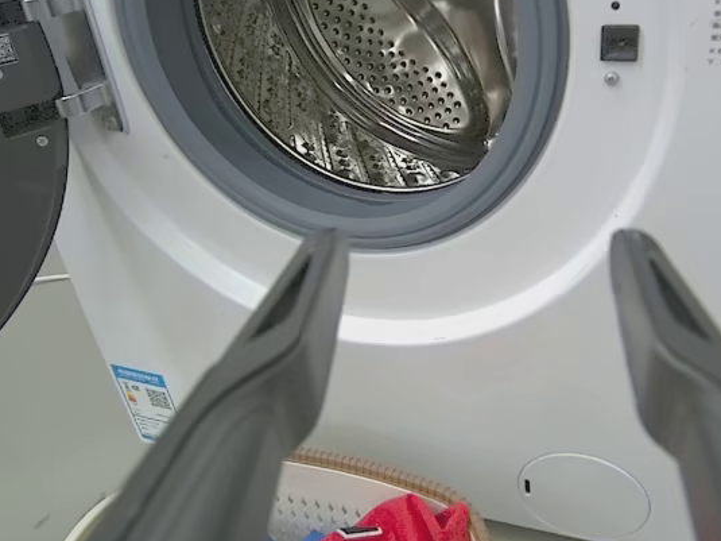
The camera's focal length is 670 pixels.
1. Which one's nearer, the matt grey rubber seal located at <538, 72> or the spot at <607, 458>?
The matt grey rubber seal located at <538, 72>
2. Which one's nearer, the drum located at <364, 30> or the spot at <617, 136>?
The spot at <617, 136>
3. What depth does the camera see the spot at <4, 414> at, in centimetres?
96.8 cm
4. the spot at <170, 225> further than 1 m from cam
No
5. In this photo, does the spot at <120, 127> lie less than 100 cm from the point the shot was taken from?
Yes
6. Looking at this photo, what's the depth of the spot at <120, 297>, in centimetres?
68.5 cm
